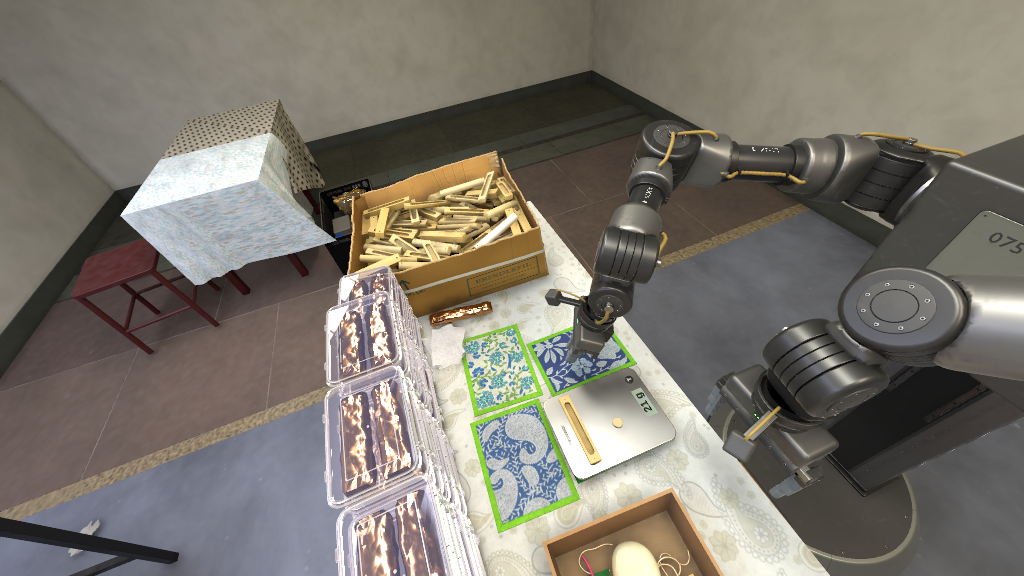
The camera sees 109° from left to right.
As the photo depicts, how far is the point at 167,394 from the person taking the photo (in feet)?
6.027

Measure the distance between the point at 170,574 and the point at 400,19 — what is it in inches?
150.91

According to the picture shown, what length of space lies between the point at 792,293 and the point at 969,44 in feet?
3.750

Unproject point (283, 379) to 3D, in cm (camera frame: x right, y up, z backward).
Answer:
(-113.9, -45.6, -182.0)

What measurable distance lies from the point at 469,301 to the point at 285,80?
336.8cm

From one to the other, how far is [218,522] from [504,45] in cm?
406.2

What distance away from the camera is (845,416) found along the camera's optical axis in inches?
39.58

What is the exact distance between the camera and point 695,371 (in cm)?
160.7

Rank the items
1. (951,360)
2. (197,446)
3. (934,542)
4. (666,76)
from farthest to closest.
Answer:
(666,76), (197,446), (934,542), (951,360)

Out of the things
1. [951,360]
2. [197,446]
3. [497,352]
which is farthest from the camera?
[197,446]

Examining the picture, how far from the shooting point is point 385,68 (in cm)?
335.7

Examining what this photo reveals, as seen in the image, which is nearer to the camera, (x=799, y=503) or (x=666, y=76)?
(x=799, y=503)

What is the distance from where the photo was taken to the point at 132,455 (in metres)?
1.632

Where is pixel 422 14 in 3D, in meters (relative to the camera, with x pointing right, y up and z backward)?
(-0.781, 2.387, -3.189)

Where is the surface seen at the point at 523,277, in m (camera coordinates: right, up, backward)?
(0.032, 0.030, -1.026)

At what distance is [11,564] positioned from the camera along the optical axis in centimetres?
138.3

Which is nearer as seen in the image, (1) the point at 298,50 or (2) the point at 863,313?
(2) the point at 863,313

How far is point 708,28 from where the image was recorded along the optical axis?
251.6cm

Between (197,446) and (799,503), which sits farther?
(197,446)

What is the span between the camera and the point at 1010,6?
1.333 meters

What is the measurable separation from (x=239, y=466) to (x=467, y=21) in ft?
12.244

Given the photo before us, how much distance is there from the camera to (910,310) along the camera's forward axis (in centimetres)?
28.9

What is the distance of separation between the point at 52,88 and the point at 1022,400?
4.978 meters
